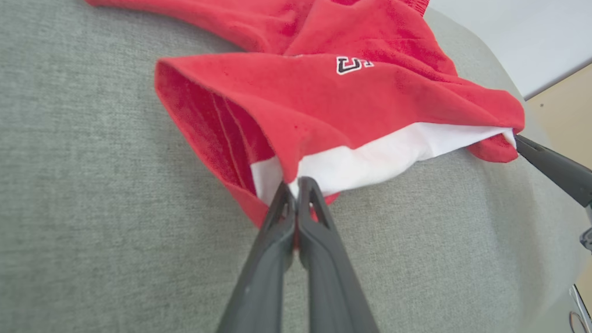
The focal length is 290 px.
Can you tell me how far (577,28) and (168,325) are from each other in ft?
4.350

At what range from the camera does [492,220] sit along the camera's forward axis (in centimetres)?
24.8

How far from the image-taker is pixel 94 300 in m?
0.091

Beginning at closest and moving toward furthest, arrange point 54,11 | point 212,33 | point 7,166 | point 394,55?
point 7,166 < point 54,11 < point 212,33 < point 394,55

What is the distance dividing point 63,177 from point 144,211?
29 mm

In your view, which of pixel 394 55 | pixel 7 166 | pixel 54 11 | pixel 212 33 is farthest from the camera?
pixel 394 55

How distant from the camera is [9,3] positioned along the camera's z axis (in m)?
0.104

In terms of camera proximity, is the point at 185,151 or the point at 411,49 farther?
the point at 411,49

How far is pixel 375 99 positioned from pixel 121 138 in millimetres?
125

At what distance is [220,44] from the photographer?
15.2 centimetres

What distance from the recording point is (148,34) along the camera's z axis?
0.428ft

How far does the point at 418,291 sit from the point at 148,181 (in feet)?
0.531

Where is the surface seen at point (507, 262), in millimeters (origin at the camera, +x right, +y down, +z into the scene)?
(181, 83, 246)

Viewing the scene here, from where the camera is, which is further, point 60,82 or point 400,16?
point 400,16

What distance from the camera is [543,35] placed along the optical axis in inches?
34.37

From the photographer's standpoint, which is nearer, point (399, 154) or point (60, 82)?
point (60, 82)

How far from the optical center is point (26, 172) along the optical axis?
90 millimetres

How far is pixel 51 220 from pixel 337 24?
169 millimetres

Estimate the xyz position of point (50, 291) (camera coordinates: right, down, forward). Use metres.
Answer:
(-0.076, 0.039, 0.086)

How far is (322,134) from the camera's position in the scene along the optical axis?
4.87 inches

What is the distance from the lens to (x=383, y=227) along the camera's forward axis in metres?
0.170

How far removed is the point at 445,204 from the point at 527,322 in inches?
5.57

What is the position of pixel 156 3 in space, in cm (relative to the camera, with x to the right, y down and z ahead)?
(-6.4, -7.5, 12.6)
